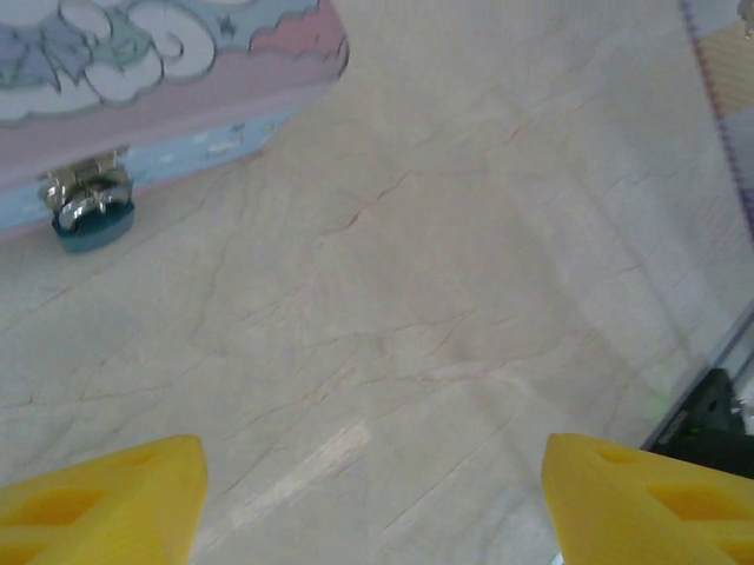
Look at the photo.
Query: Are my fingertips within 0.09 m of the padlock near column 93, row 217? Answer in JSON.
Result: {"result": false}
